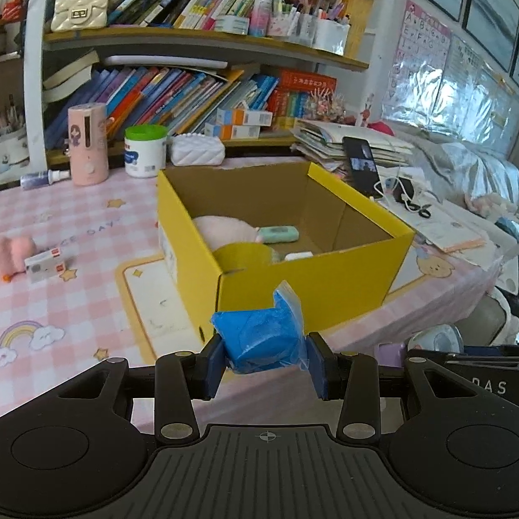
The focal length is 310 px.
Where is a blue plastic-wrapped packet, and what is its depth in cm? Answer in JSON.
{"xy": [262, 342], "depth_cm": 13.1}
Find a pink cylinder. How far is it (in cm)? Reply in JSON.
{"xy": [87, 143], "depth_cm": 48.2}
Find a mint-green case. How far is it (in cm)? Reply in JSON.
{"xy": [278, 234], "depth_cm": 45.8}
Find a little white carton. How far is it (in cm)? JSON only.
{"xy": [45, 264], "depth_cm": 31.6}
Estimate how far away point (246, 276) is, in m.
0.227
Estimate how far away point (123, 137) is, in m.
0.649
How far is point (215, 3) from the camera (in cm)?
55.4
